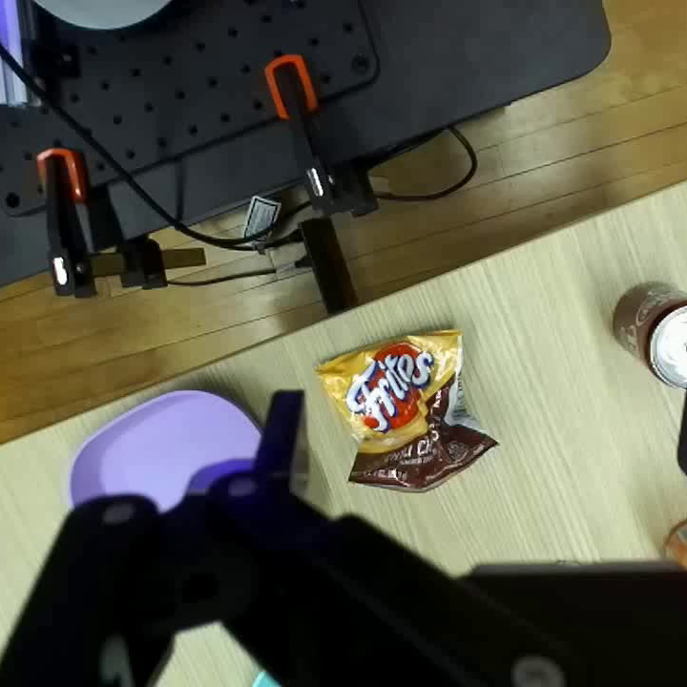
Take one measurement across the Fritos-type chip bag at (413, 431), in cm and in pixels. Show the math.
True span ≈ 11.3 cm
Opposite edges: (385, 342), (431, 487)
Apparent span = √((431 − 385)² + (487 − 342)²) = 152 px
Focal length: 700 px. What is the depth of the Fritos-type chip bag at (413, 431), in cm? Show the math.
Depth = focal length × true span / apparent span = 700 × 11.3 / 152 = 52.0 cm
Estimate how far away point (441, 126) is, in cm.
48.5
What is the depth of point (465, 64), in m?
0.476
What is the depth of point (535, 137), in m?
1.188
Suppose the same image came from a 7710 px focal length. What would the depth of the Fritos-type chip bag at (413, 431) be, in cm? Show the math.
Depth = focal length × true span / apparent span = 7710 × 11.3 / 152 = 573.2 cm
